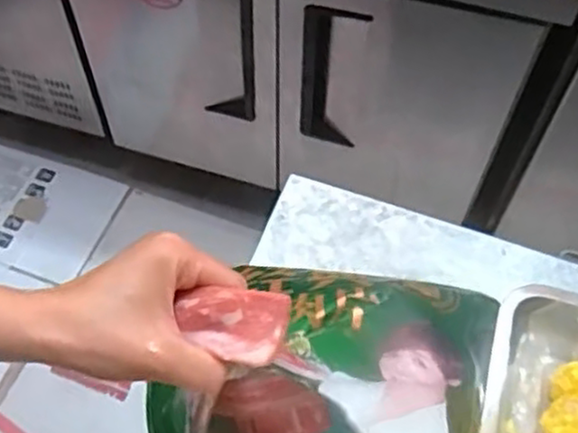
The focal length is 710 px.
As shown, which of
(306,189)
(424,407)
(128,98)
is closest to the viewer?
(424,407)

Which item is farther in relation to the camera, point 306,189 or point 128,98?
point 128,98

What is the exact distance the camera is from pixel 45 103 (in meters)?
1.430

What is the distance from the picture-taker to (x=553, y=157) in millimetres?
1171

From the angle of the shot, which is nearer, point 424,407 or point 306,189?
point 424,407

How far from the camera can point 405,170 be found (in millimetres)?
1290

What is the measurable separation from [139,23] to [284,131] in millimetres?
310

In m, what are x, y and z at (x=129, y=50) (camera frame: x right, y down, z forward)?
(-0.282, -0.296, 1.241)

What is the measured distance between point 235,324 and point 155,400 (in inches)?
6.67

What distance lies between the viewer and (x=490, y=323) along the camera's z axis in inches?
23.73

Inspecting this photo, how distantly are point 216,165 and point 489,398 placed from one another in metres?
0.945

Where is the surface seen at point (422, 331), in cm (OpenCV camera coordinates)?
(9.3, 8.0, 50.4)

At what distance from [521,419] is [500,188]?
714mm

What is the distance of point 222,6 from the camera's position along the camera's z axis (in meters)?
1.074

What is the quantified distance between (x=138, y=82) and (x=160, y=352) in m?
1.017

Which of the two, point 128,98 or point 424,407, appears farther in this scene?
point 128,98

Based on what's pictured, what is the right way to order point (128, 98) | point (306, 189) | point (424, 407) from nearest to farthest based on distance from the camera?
1. point (424, 407)
2. point (306, 189)
3. point (128, 98)

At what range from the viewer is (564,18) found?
0.872 metres

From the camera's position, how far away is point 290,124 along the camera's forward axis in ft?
4.094

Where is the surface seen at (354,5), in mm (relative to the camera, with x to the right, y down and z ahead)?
(92, -298, 985)

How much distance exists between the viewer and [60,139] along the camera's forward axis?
1.607 metres

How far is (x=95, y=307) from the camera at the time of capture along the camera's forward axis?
36.6cm

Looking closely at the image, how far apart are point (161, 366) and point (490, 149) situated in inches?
38.06
